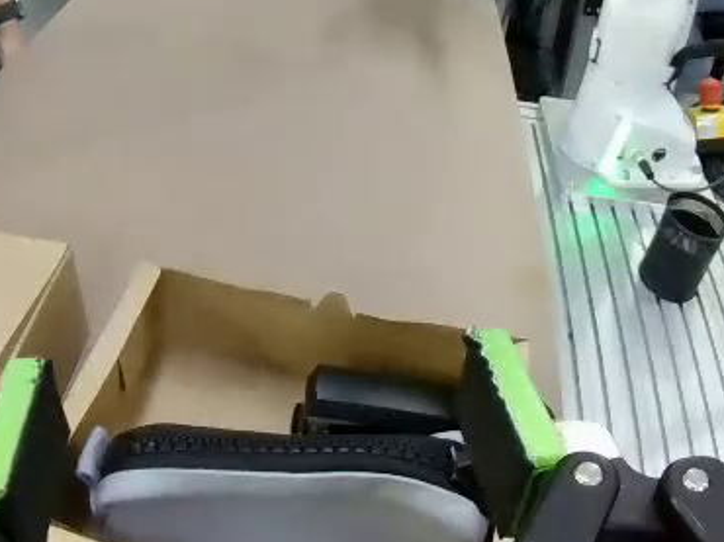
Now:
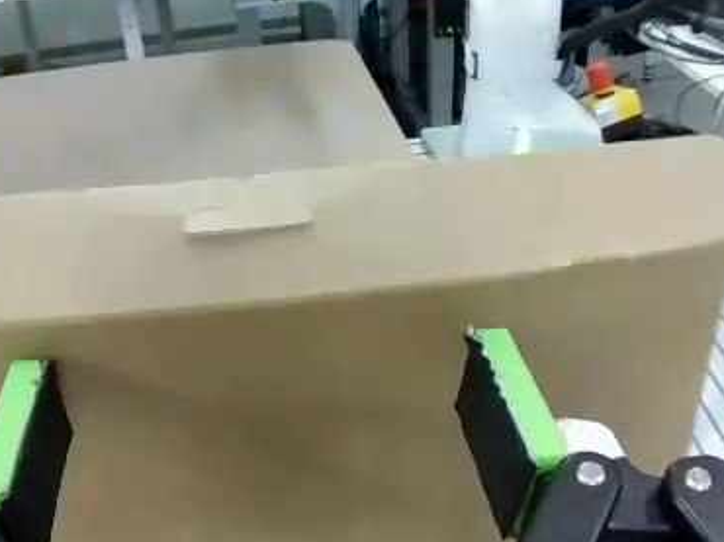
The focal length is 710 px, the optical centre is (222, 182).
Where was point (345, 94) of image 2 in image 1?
[475, 50]
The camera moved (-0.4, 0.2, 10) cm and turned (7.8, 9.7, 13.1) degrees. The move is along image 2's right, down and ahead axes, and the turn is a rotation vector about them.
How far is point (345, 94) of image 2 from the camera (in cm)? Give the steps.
Match in image 1: (475, 50)
Lens distortion: too large to triangulate
Depth by eye ≈ 83.4 cm
